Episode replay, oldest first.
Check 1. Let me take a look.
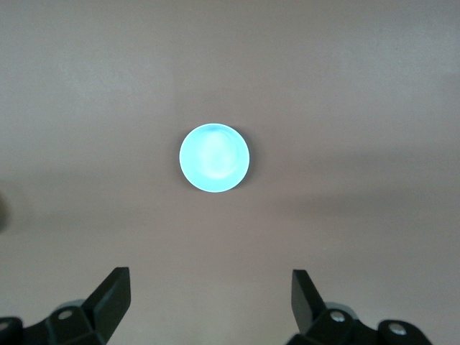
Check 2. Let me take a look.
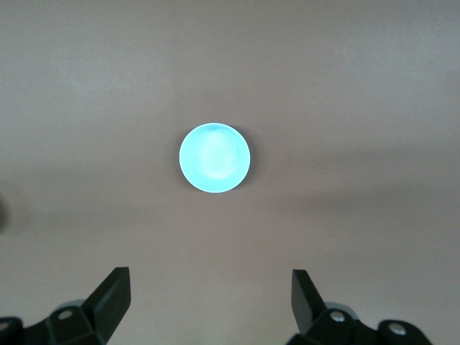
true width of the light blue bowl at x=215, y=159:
125 millimetres.
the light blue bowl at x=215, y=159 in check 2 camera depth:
513 millimetres.
